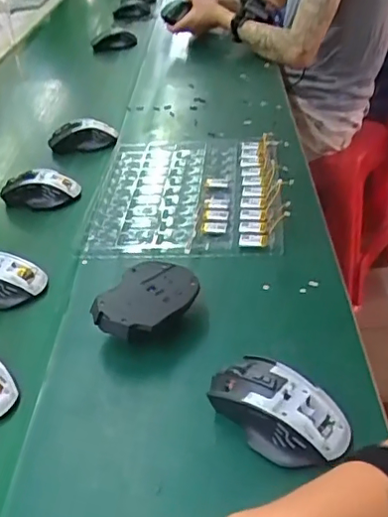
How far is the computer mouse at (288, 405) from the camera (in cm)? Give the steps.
Edges: (233, 364), (332, 463)
True size ≈ 11.3 cm
Size in the image = √((332 - 233)² + (463 - 364)²) = 140 px
Focal length ≈ 550 px
Distance = focal length × true size / size in the image = 550 × 11.3 / 140 = 44.4 cm
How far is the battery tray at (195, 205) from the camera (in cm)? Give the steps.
Edges: (85, 217), (288, 208)
True size ≈ 28.1 cm
Size in the image = √((288 - 85)² + (217 - 208)²) = 203 px
Distance = focal length × true size / size in the image = 550 × 28.1 / 203 = 76.1 cm
